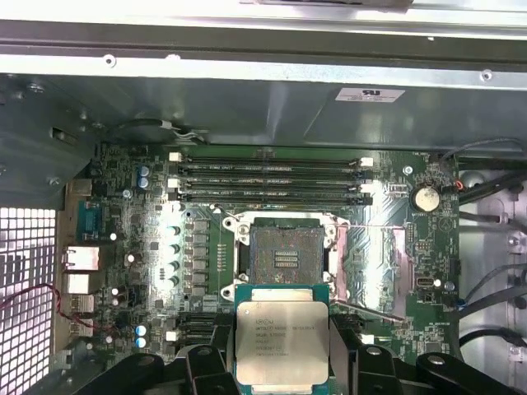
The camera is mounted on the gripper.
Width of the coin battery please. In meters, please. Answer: 0.023 metres.
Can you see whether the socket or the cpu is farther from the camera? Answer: The socket.
